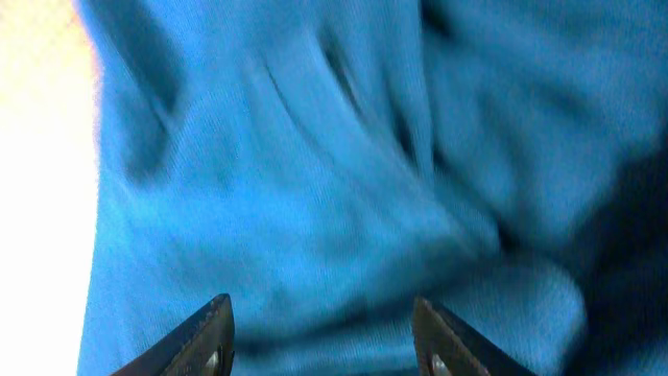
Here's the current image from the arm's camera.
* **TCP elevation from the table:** 0.052 m.
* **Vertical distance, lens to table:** 0.144 m.
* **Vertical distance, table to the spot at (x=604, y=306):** 0.000 m.
